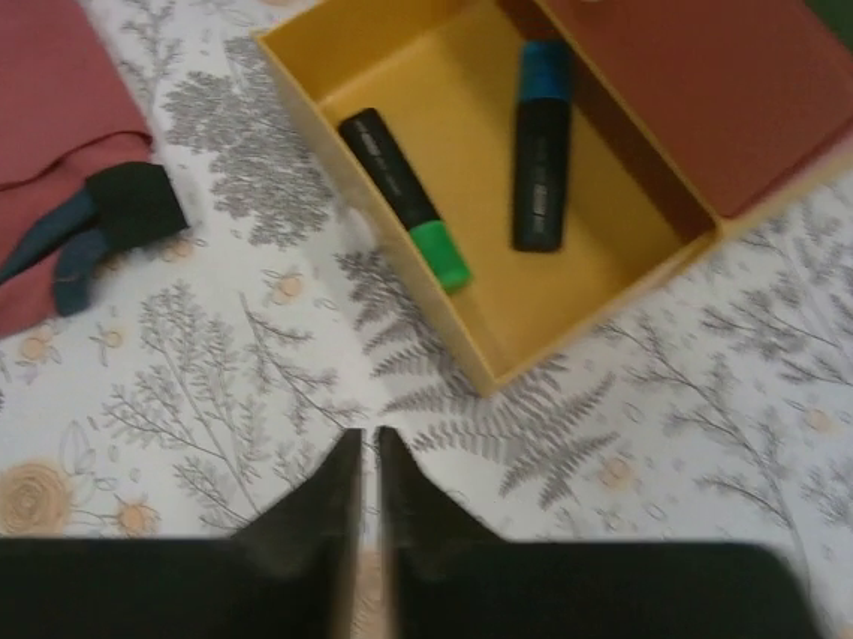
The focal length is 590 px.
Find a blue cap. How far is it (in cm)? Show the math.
Location: (545, 59)
Opposite edges: (521, 71), (570, 71)
Apparent size = 570 - 521 = 49 px
True size ≈ 2.4 cm
Depth = focal length * true size / apparent size = 590 * 2.4 / 49 = 28.9 cm
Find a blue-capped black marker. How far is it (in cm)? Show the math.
Location: (542, 142)
Opposite edges: (515, 145), (569, 147)
Apparent size = sqrt((569 - 515)^2 + (147 - 145)^2) = 54 px
True size ≈ 2.5 cm
Depth = focal length * true size / apparent size = 590 * 2.5 / 54 = 27.3 cm
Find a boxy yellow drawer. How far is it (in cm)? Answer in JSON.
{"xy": [431, 63], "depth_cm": 31.3}
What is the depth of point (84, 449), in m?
0.284
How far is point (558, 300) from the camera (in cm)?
28.2
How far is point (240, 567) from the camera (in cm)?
3.4
